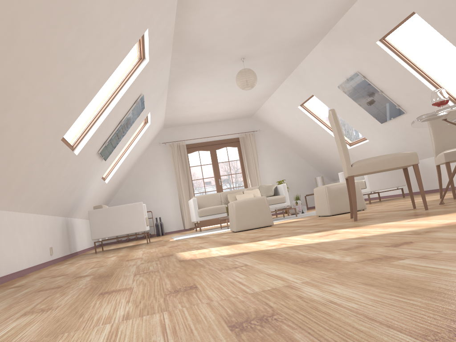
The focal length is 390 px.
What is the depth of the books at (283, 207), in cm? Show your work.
Edges: (275, 207), (294, 207)
Actual span ≈ 33.9 cm
Span in the image = 294 - 275 = 19 px
Depth = focal length * actual span / span in the image = 390 * 33.9 / 19 = 695.8 cm
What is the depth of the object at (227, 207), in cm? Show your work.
Edges: (226, 195), (226, 215)
Actual span ≈ 34.6 cm
Span in the image = 215 - 195 = 20 px
Depth = focal length * actual span / span in the image = 390 * 34.6 / 20 = 674.7 cm
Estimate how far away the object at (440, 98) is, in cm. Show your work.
Edges: (440, 88), (440, 107)
Actual span ≈ 15.9 cm
Span in the image = 107 - 88 = 19 px
Depth = focal length * actual span / span in the image = 390 * 15.9 / 19 = 326.4 cm
